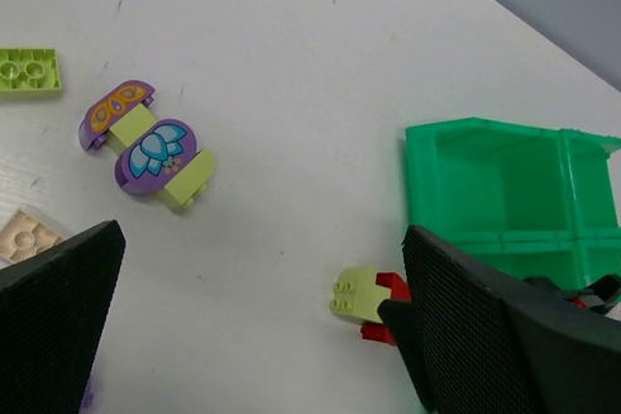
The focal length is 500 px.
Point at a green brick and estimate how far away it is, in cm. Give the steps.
Pixel: (17, 72)
Edges: (22, 50), (22, 98)
Apparent size = 98 - 50 = 48 px
Real size ≈ 3.5 cm
Depth = focal length * real size / apparent size = 500 * 3.5 / 48 = 36.5 cm
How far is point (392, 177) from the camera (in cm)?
51.8
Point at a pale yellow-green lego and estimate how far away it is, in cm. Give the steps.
Pixel: (356, 298)
Edges: (355, 317), (367, 267)
Apparent size = sqrt((367 - 355)^2 + (317 - 267)^2) = 51 px
Real size ≈ 4.4 cm
Depth = focal length * real size / apparent size = 500 * 4.4 / 51 = 43.1 cm
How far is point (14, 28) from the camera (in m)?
0.364
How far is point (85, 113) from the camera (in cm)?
37.8
